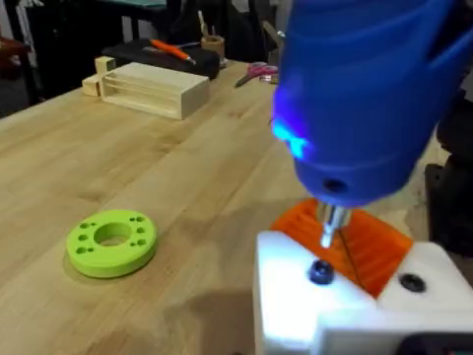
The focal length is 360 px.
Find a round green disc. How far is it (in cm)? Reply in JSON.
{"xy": [110, 242], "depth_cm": 38.7}
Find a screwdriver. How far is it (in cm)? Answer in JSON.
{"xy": [168, 48], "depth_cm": 81.3}
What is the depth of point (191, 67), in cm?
76.4
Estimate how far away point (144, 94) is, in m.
0.692
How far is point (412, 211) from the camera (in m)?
0.477
